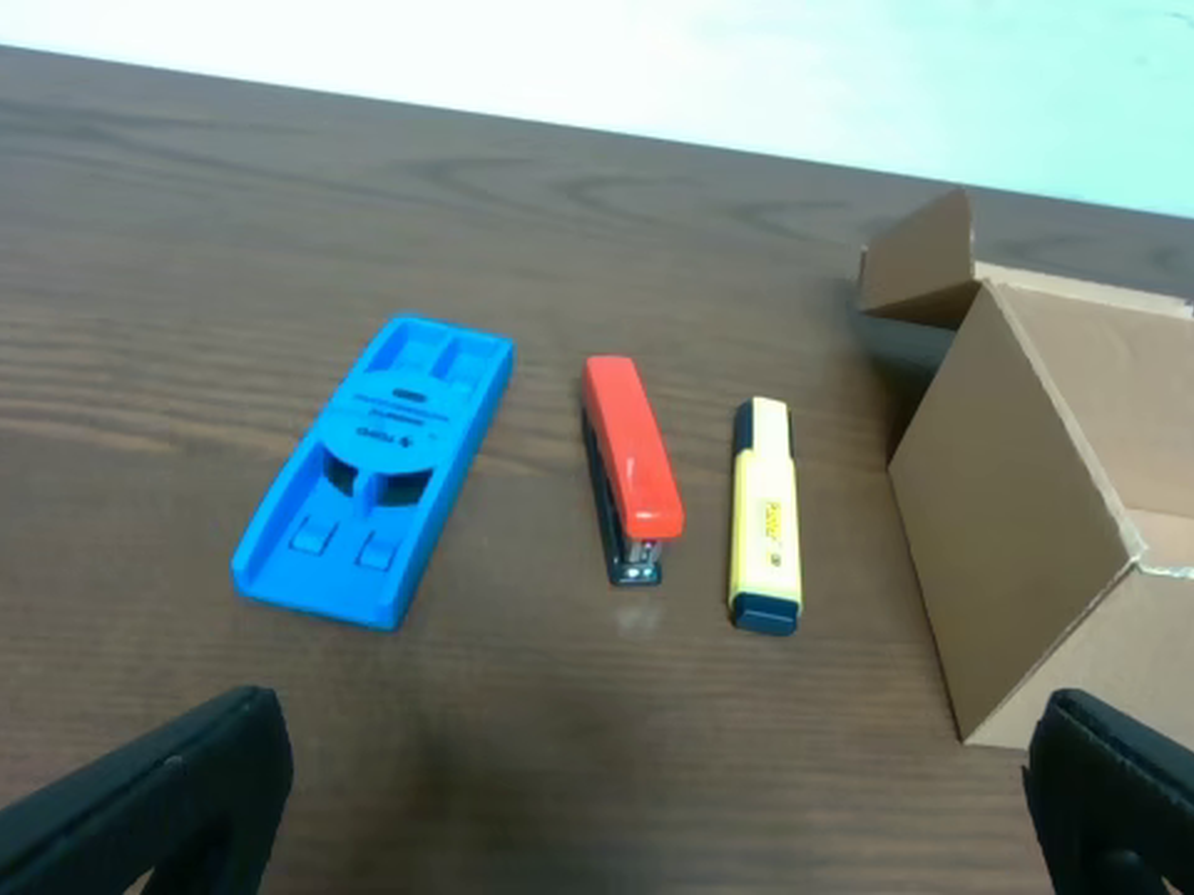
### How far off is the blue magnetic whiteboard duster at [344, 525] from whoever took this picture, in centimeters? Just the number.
27.3

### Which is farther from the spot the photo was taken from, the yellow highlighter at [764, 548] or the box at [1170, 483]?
box

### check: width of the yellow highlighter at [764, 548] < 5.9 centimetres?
yes

